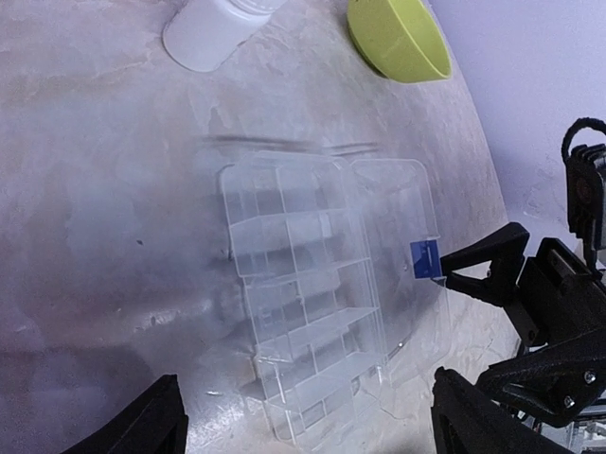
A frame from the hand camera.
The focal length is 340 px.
- Tell me which of the surface at (377,121) and the surface at (297,62) is more distant from the lens.
- the surface at (377,121)
- Tell me which of the surface at (130,230) and the surface at (324,401) is more distant from the lens.
- the surface at (324,401)
- Tell me which of the surface at (133,262) and the surface at (295,265) is more distant from the lens.
- the surface at (295,265)
